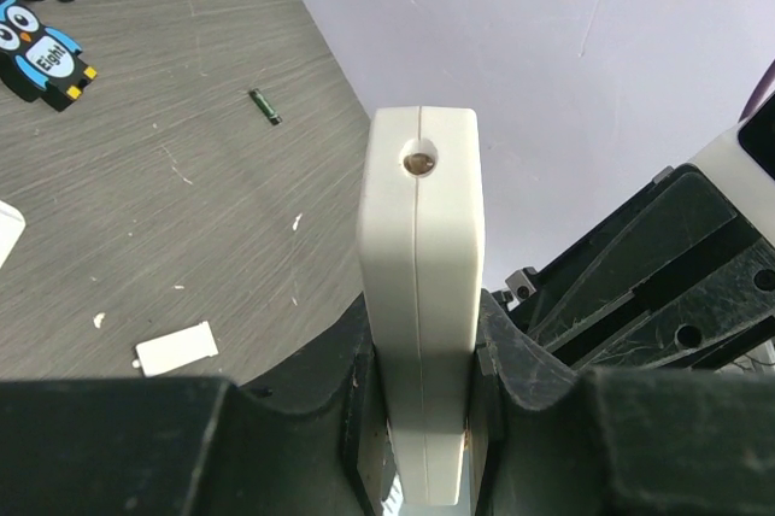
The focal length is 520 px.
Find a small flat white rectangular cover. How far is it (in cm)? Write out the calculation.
Position in the image: (176, 351)
Edge pixels: (136, 363), (213, 337)
Size in the image = √((213 − 136)² + (363 − 337)²) = 81 px
Real size ≈ 5.9 cm
Distance = focal length × real size ÷ size in the image = 520 × 5.9 ÷ 81 = 37.9 cm
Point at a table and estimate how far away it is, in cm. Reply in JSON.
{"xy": [164, 179], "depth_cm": 41.3}
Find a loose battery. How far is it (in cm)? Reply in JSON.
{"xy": [265, 106], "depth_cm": 55.7}
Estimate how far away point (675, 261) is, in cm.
18.7
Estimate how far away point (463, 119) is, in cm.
9.2
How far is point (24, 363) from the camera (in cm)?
28.7
